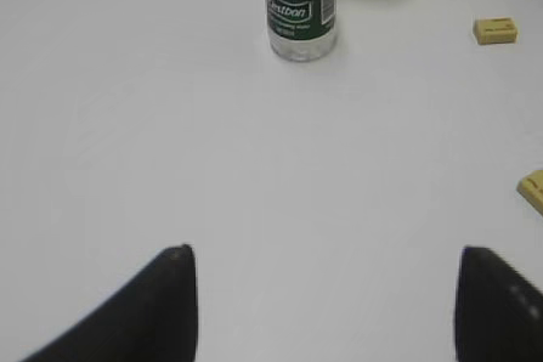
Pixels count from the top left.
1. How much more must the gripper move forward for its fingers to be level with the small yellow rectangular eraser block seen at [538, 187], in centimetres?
26.7cm forward.
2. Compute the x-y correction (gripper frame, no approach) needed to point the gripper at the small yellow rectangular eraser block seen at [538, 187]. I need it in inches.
The gripper should go 6.0in to the right and 4.4in down.
